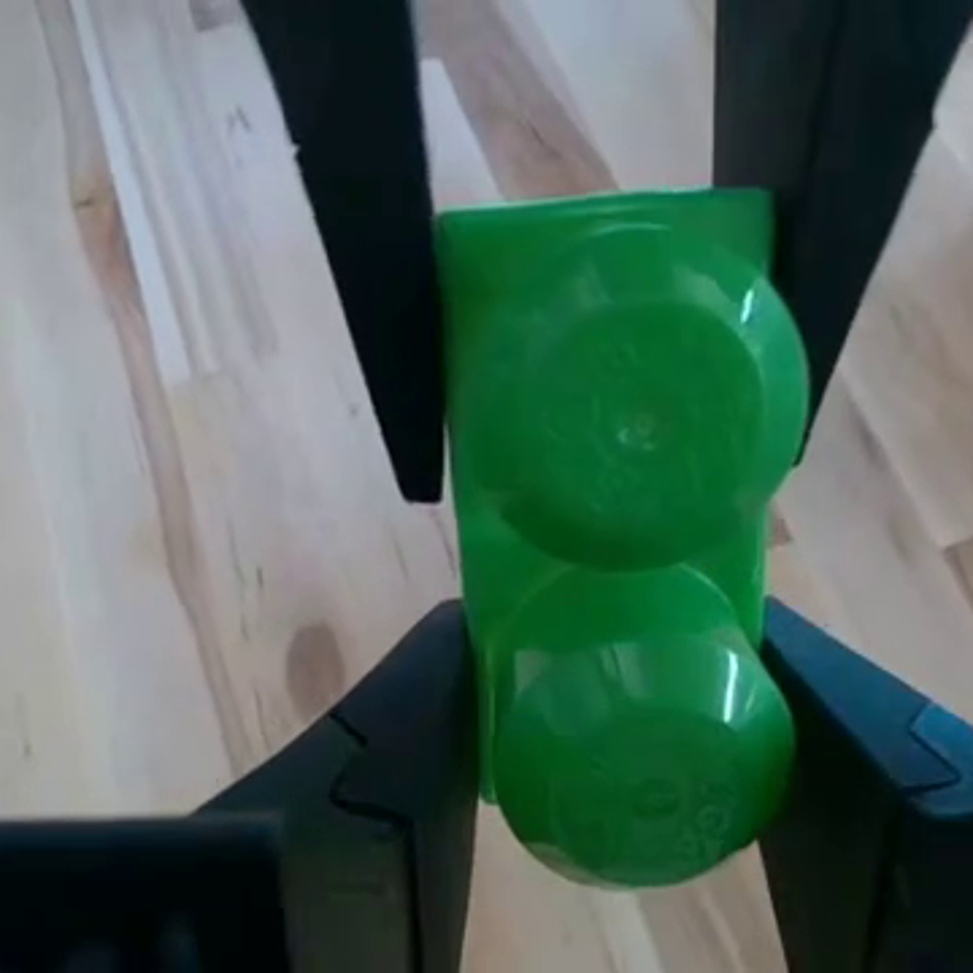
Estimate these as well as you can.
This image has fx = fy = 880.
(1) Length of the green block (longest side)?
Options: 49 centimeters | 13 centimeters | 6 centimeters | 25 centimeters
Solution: 6 centimeters
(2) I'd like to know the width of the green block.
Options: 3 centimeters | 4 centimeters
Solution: 3 centimeters
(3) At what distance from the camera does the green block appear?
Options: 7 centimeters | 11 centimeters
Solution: 7 centimeters
